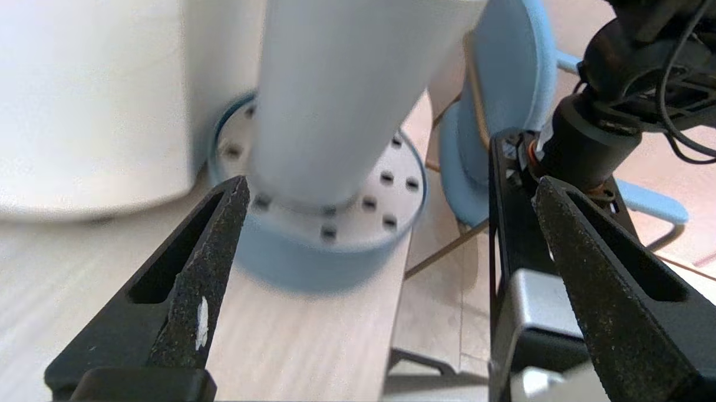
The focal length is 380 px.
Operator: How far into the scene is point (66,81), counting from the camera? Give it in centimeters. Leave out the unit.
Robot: 14.0
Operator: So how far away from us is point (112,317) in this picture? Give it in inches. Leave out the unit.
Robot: 2.9
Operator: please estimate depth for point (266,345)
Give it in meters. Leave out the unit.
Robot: 0.203
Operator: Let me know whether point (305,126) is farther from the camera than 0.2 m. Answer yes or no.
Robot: No.
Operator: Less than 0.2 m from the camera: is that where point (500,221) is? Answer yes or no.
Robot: No.
